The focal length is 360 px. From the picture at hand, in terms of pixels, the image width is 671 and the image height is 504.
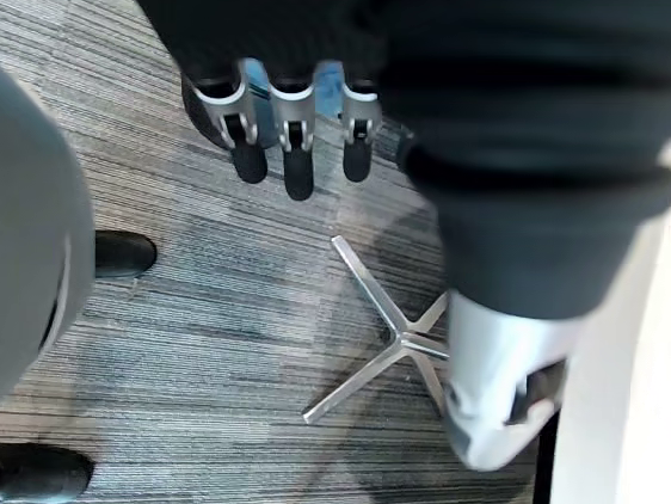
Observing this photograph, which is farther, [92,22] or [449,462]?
[449,462]

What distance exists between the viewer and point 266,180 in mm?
611

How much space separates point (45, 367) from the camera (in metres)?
0.472

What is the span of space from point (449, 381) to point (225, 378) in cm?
55.7

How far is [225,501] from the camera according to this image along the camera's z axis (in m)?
0.561

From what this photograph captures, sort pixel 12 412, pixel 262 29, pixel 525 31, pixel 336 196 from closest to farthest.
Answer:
pixel 525 31, pixel 262 29, pixel 12 412, pixel 336 196

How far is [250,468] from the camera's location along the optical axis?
57.9cm

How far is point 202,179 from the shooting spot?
0.565 metres

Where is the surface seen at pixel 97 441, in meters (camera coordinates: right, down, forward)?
(-0.328, 0.261, 0.495)

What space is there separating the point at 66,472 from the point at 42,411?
0.085 meters

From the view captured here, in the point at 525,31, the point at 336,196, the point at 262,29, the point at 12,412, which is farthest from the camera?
the point at 336,196

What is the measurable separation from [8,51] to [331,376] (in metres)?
0.666

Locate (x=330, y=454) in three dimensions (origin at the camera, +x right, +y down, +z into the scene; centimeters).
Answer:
(-0.9, 35.9, 63.6)

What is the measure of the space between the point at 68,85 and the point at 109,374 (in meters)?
0.402

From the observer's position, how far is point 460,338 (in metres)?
0.069

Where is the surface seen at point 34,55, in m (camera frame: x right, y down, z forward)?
(-0.403, -0.262, 0.482)

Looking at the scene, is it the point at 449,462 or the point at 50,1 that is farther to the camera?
the point at 449,462

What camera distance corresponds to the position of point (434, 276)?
2.467ft

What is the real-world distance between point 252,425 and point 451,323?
599 mm

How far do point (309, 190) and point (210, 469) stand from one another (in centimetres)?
54.1

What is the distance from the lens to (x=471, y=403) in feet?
0.238

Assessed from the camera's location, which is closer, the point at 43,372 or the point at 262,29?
the point at 262,29

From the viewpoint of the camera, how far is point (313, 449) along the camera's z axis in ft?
2.046
